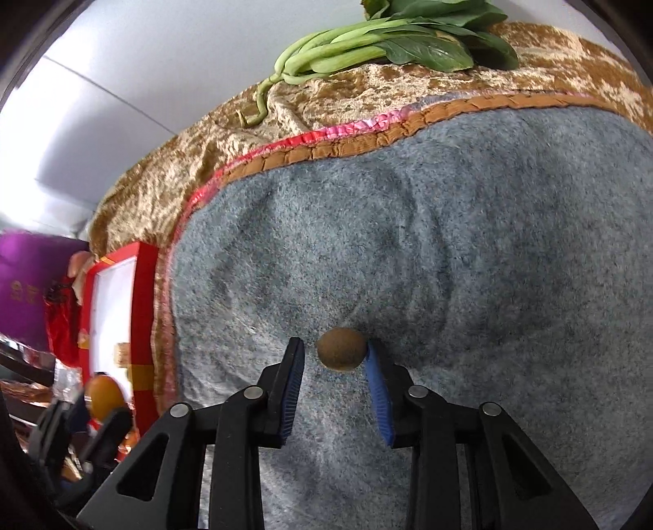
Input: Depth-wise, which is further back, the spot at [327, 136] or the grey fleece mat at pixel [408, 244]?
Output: That would be the spot at [327, 136].
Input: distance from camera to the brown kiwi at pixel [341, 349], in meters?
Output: It's about 0.11 m away.
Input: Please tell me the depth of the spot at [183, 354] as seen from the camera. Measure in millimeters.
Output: Roughly 165 mm from the viewpoint.
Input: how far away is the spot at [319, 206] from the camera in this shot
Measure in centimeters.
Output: 12 cm or so.
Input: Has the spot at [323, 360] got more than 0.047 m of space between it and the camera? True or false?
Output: True.
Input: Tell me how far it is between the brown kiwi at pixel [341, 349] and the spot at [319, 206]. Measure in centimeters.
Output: Around 7 cm, point to point.
